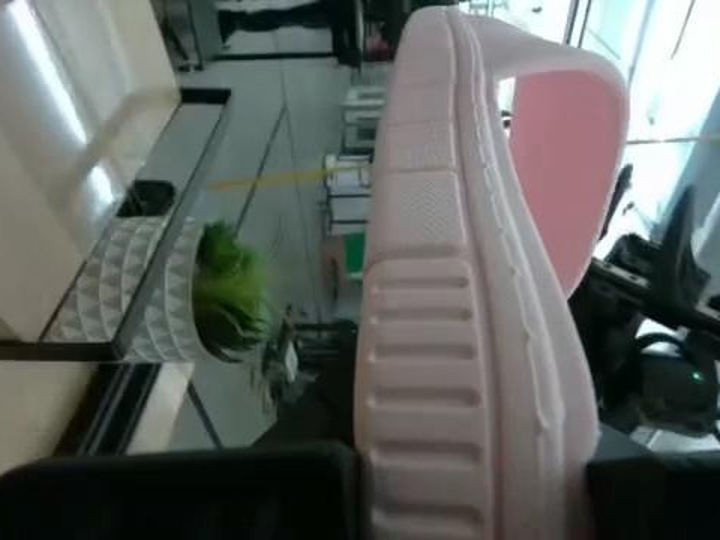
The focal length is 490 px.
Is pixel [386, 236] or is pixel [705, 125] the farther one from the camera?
pixel [705, 125]
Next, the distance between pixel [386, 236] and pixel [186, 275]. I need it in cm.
roughly 33.8 centimetres
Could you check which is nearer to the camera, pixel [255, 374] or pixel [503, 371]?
pixel [503, 371]
